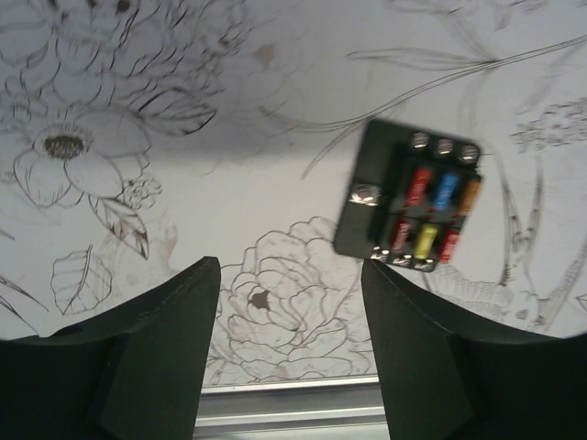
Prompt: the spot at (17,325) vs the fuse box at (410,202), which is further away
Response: That's the spot at (17,325).

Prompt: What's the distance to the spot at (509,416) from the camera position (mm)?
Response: Depth: 52 mm.

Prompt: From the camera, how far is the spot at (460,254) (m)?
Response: Roughly 0.237 m from the viewpoint.

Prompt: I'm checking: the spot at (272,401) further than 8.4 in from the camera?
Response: Yes.

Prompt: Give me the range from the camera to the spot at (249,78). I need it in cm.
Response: The camera is 19.9 cm from the spot at (249,78).

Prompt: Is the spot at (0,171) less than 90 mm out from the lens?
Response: No.

